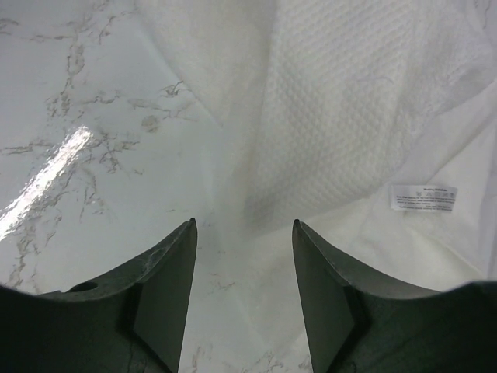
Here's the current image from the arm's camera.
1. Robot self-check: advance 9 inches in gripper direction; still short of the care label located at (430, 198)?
No
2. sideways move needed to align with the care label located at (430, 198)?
It comes to 7.2 inches to the right.
